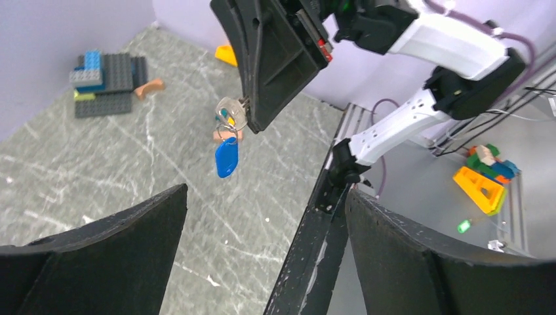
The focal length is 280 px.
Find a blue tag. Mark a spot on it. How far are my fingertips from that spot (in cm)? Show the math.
Where the fingertips would meet: at (265, 192), depth ≈ 14.9 cm
Blue tag: at (226, 154), depth ≈ 22.2 cm
Ahead = object depth − fingertip depth = 22.2 − 14.9 = 7.3 cm
Right of the fingertips ≈ -3.4 cm
Down from the fingertips ≈ -2.1 cm
Straight-line distance = √(ahead² + right² + down²) = √(7.3² + (-3.4)² + (-2.1)²) = 8.3 cm
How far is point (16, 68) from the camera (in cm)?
61.2
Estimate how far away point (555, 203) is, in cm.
108.1
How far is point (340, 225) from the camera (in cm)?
69.0
